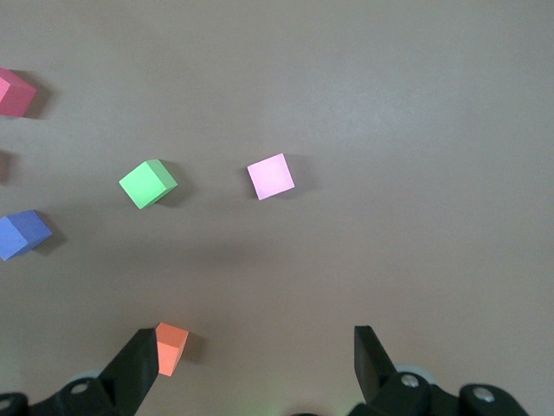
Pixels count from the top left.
**Question:** Please tell me the depth of the spot at pixel x=491, y=180 as seen from the camera. Measure in mm.
**Answer:** 591 millimetres

**Question:** What distance is the spot at pixel x=177, y=201 from the camera at in mm?
**Answer:** 625 millimetres

**Question:** What distance is the spot at pixel x=533, y=256 from the camera at in mm?
**Answer:** 612 millimetres

